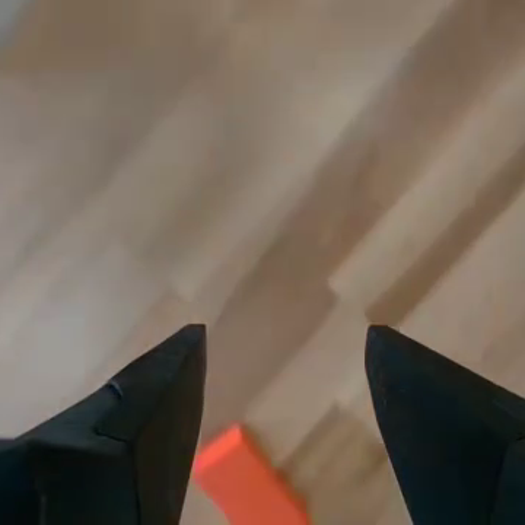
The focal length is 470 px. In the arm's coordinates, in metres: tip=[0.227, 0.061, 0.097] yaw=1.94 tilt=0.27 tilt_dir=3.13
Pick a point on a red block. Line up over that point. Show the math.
Red block: pixel (248, 474)
Spot straight below the gripper: (248, 285)
Gap right in the image ~ -0.001 m
Gap up in the image ~ -0.086 m
Image right, in the arm's axes = (cos(yaw), sin(yaw)) = (cos(1.94), sin(1.94)) = (-0.361, 0.933)
Image up, in the arm's axes = (-sin(yaw), cos(yaw)) = (-0.933, -0.361)
Move = gap right * image right + gap up * image up = -0.001 * (-0.361, 0.933) + (-0.086) * (-0.933, -0.361) = (0.081, 0.030) m
Goal = tip + move = (0.227, 0.061) + (0.081, 0.030) = (0.308, 0.091) m
Length of the move = sqrt(0.081**2 + 0.030**2) = 0.086 m
Lined up already (within 0.02 m)? 0.086 >= 0.02, so no
